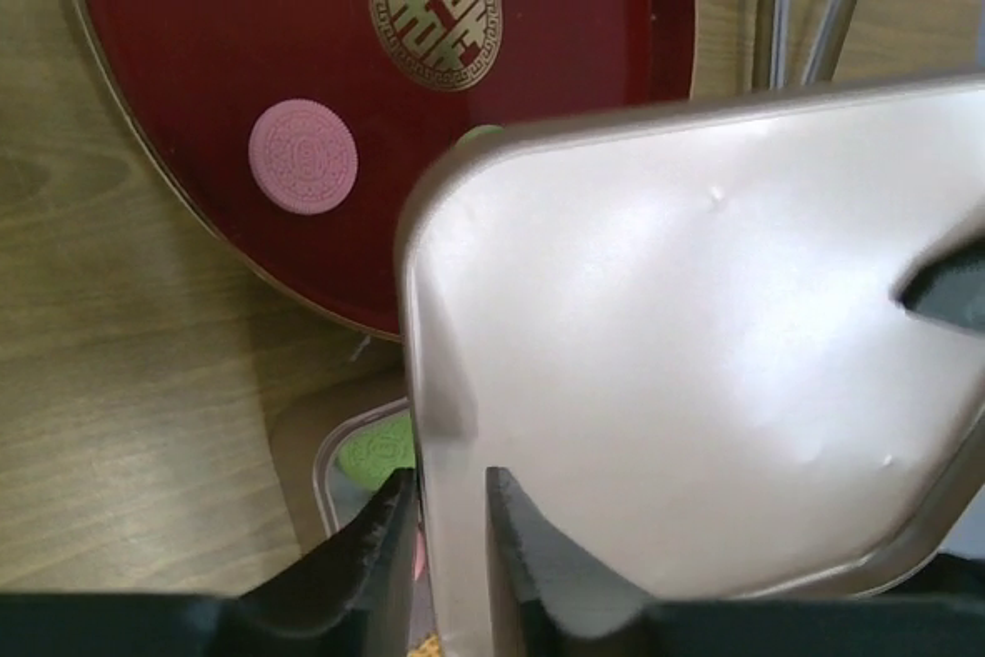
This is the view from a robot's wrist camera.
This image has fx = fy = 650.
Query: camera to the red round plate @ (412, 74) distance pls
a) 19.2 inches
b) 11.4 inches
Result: b
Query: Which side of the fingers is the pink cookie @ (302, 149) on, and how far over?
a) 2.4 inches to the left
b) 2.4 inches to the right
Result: a
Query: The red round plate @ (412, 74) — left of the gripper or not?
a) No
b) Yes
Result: b
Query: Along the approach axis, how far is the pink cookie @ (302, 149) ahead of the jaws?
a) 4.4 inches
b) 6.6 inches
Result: b
